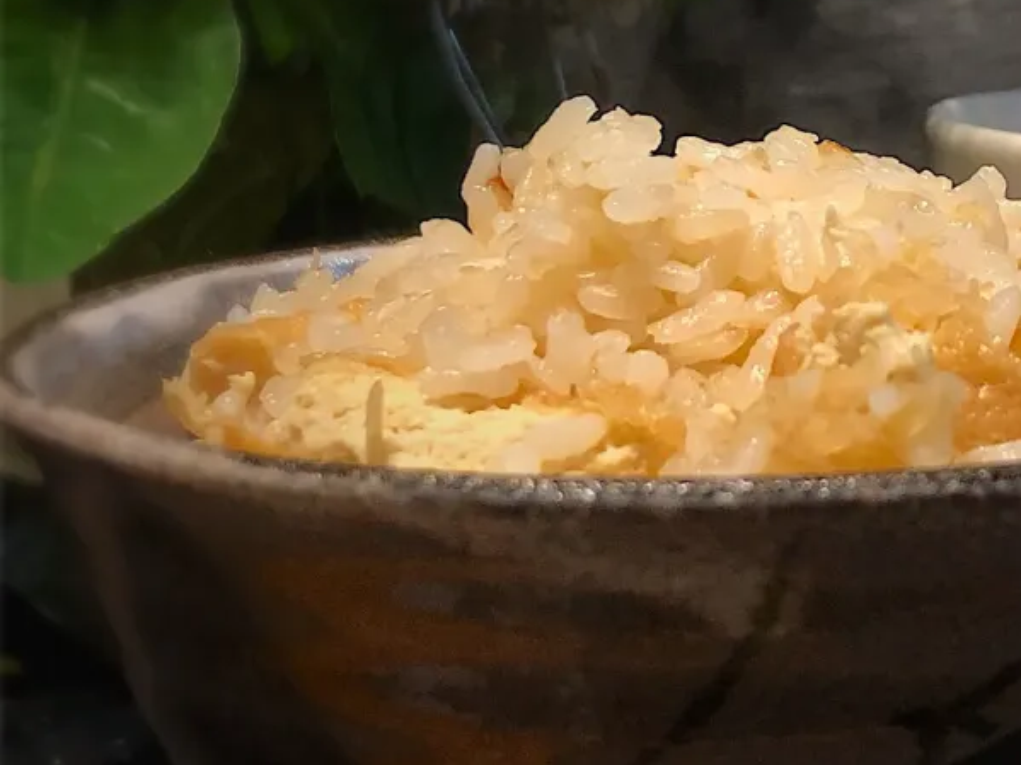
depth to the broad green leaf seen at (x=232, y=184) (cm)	33.2
